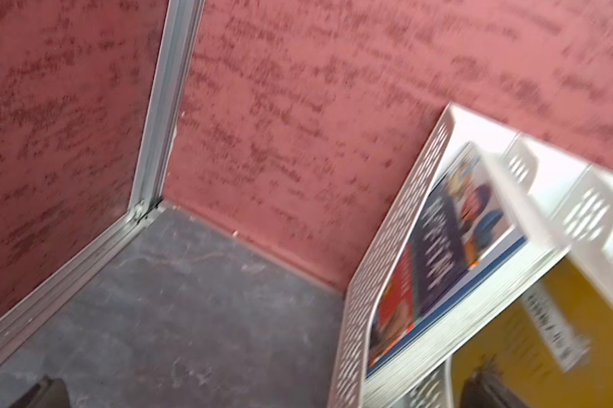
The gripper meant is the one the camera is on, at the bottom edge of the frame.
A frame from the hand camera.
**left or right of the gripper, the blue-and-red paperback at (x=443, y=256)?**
Right, no doubt.

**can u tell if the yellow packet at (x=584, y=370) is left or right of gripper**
Easy: right.

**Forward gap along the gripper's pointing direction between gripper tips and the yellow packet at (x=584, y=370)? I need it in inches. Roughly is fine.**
Roughly 5 in.

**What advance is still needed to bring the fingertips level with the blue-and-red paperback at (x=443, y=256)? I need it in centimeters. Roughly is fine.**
24 cm in the pointing direction.

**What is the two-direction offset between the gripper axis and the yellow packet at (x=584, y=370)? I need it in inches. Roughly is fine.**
To line the gripper up with the yellow packet at (x=584, y=370) in its own frame, it should move 9 in to the right and 7 in down.

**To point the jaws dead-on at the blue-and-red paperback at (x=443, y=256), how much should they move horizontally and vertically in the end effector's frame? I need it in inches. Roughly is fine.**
Go 6 in to the right and 6 in down.

